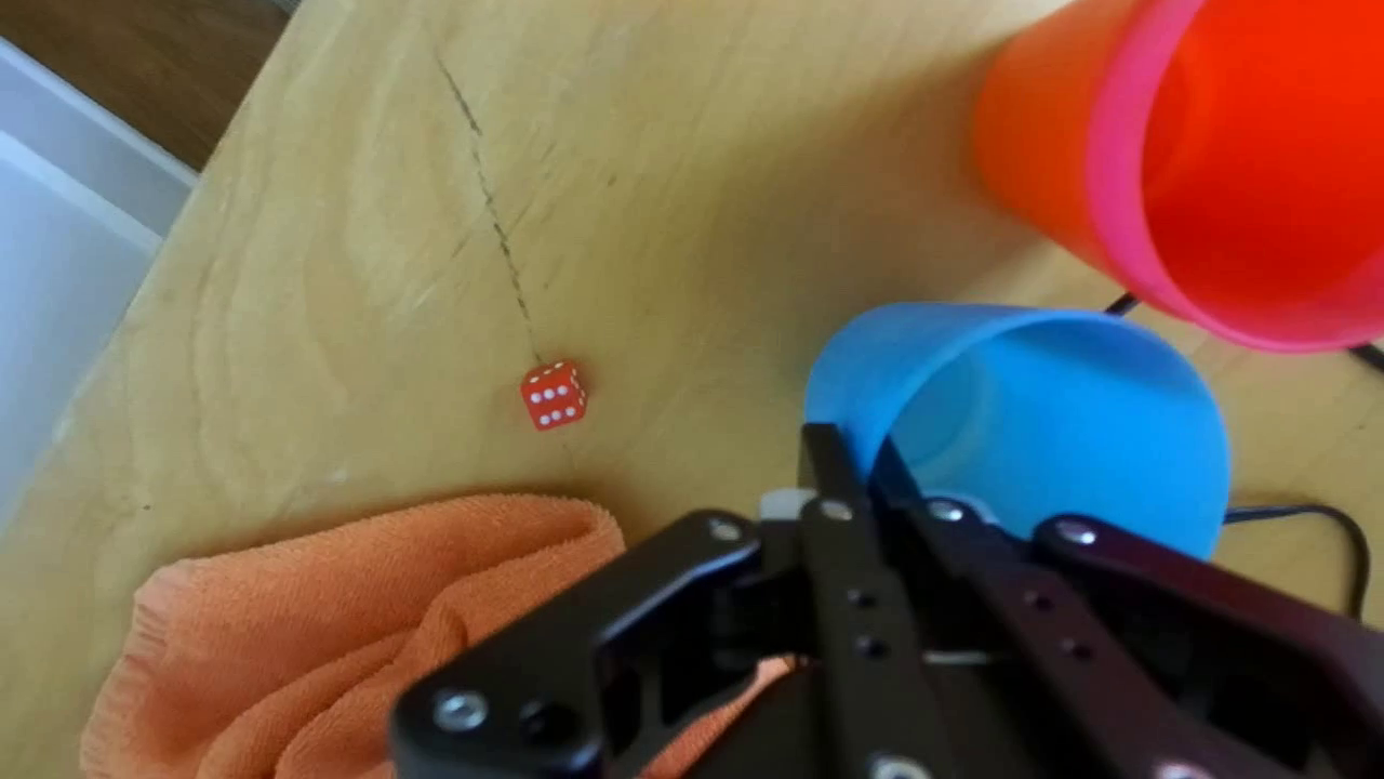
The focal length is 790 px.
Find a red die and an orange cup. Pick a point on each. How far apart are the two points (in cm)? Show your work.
Red die: pixel (555, 396), depth ~ 23.2 cm
Orange cup: pixel (1028, 130), depth ~ 18.2 cm
Gap in the image plane ~ 13.2 cm
Depth gap = 23.2 - 18.2 = 5.0 cm
Total distance = sqrt(gap in the image plane**2 + depth gap**2) = sqrt(13.2**2 + 5.0**2) = 14.1 cm
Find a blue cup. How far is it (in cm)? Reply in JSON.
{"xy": [1091, 410], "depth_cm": 18.6}
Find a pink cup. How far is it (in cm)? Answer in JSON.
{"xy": [1119, 174], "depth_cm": 14.0}
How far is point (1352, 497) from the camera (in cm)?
27.6
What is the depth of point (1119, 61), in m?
0.141
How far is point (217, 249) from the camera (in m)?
0.228
